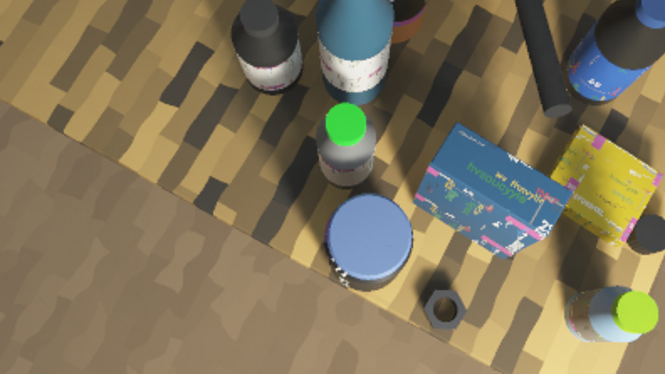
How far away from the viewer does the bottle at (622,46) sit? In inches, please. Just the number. 22.3
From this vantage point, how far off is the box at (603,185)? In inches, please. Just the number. 25.2
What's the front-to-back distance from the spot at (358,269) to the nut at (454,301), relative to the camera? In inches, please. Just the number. 3.7
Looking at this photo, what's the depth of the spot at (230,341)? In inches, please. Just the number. 52.5
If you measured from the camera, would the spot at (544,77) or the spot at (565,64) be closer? spot at (544,77)
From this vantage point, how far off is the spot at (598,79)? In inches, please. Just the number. 24.6
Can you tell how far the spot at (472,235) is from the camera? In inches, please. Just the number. 25.2
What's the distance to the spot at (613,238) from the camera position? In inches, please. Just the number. 25.0
